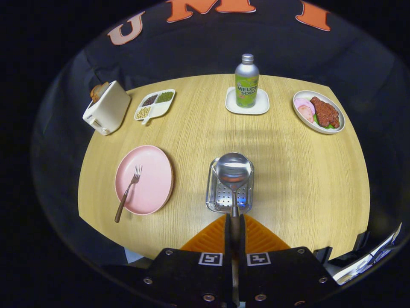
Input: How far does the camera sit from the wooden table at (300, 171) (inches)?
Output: 10.7 in
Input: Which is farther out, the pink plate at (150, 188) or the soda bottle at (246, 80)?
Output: the pink plate
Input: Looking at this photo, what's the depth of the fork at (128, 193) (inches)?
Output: 13.9 in
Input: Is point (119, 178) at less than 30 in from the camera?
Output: yes
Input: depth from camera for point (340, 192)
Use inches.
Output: 8.4 in
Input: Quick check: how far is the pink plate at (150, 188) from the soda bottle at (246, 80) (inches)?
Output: 15.4 in
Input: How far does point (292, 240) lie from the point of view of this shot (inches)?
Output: 8.2 in
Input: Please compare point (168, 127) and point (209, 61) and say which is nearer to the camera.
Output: point (168, 127)
